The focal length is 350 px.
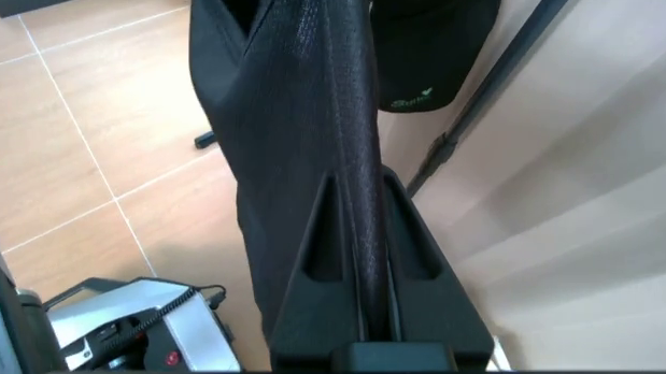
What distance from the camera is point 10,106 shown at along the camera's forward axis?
4.151ft

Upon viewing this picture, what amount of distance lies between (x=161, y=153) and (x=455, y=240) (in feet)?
3.556

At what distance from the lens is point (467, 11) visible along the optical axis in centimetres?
60.1

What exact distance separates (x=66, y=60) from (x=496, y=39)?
5.258 feet

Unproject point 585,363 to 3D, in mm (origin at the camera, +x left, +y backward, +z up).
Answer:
(-629, -850, -440)

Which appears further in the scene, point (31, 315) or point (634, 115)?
point (634, 115)

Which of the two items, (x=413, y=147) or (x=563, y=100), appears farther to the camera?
(x=413, y=147)

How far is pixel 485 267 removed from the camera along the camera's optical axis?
1.011 m

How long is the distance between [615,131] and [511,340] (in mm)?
770

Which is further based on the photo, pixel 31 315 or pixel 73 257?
pixel 73 257

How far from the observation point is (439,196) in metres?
1.027

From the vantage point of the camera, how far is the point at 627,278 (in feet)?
2.197

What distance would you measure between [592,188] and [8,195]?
163.5 cm

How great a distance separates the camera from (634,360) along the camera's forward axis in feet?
2.440

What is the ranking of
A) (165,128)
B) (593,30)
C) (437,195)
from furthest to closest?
1. (165,128)
2. (437,195)
3. (593,30)

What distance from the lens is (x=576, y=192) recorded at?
0.676m

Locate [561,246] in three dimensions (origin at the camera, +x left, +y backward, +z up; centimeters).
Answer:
(-51.0, -76.8, -13.4)

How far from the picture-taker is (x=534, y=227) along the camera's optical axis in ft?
2.620

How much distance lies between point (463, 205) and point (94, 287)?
100.1cm

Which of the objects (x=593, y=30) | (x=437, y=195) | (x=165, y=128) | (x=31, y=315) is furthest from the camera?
(x=165, y=128)

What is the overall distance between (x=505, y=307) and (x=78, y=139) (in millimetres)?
1561

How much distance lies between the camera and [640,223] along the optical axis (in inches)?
23.83

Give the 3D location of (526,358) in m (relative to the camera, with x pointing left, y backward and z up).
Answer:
(-0.597, -1.056, -0.529)
